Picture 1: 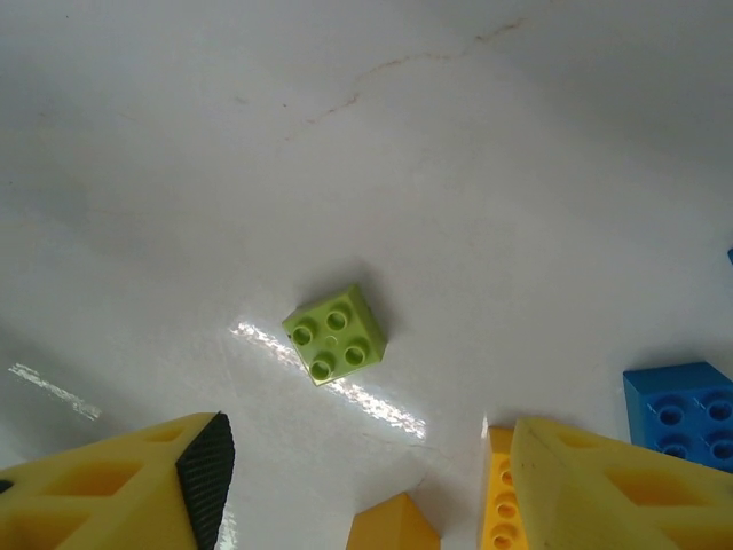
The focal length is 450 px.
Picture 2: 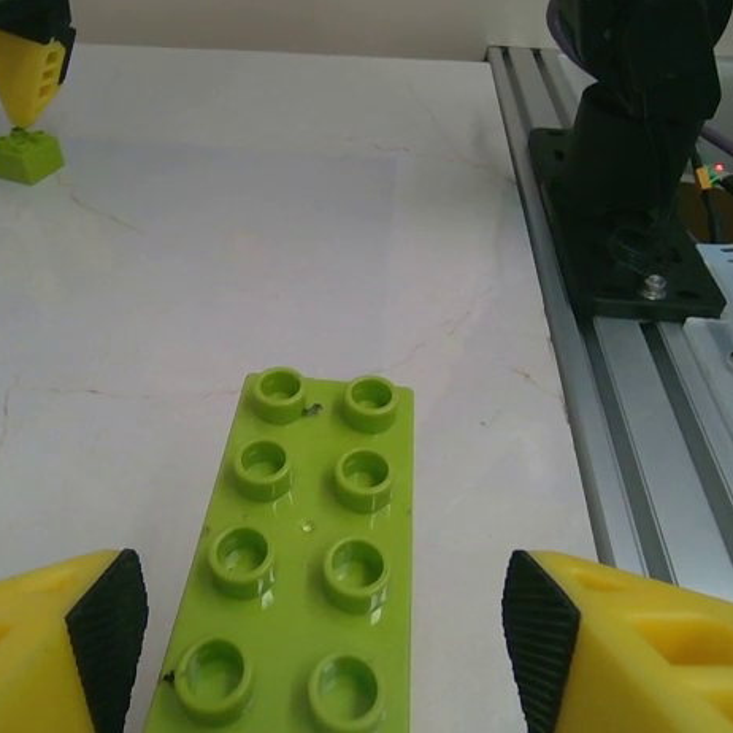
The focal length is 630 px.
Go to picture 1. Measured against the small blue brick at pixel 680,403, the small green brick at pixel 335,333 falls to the left in the image.
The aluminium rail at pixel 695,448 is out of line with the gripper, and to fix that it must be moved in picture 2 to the left.
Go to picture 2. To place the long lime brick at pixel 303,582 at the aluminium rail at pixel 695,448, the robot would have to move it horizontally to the right in the image.
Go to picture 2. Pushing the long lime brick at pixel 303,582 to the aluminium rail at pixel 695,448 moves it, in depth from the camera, farther
